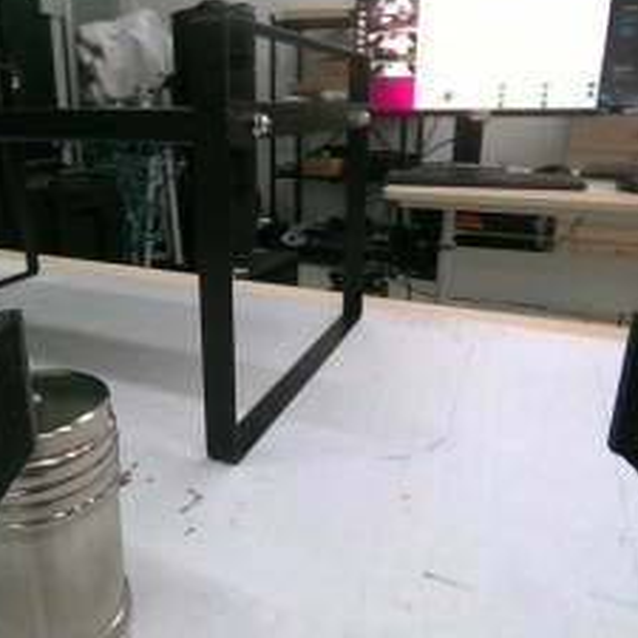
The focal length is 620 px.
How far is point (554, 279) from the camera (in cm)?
157.4
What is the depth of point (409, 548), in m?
0.22
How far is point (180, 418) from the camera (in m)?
0.31
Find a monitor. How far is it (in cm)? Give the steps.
Location: (477, 35)
Edge pixels: (355, 41), (605, 34)
Size in pixels = √((605 − 355)² + (41 − 34)²) = 250 px
Physical size ≈ 59.8 cm
Distance = focal length × physical size / size in pixels = 620 × 59.8 / 250 = 148.3 cm
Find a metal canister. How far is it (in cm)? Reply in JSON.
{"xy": [43, 562], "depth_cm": 14.6}
